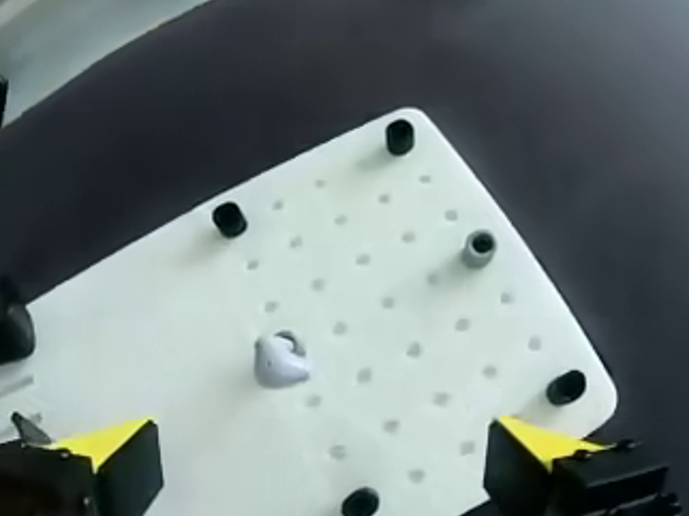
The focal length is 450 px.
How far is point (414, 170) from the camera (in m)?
0.189
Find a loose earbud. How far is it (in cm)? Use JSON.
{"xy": [283, 358], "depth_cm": 13.0}
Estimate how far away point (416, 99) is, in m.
0.213
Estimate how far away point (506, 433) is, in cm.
9.9
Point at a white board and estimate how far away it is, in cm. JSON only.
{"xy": [418, 251], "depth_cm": 17.4}
